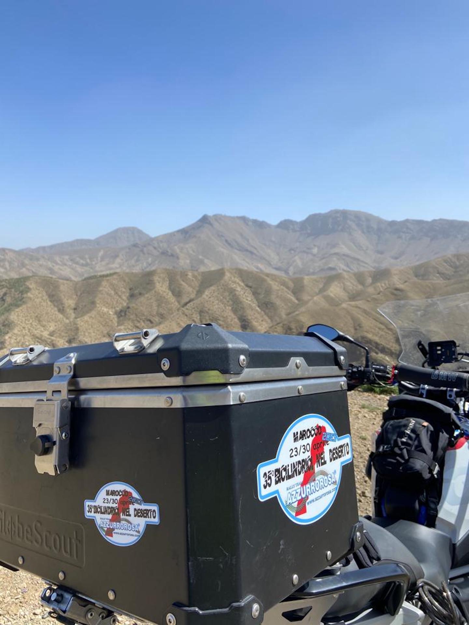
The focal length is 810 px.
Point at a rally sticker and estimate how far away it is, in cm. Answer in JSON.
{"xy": [305, 469], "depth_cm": 86.3}
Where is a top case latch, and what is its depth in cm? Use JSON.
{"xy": [54, 421], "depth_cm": 84.8}
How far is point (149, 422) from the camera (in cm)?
79.5
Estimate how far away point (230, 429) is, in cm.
76.6
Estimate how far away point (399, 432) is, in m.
1.197
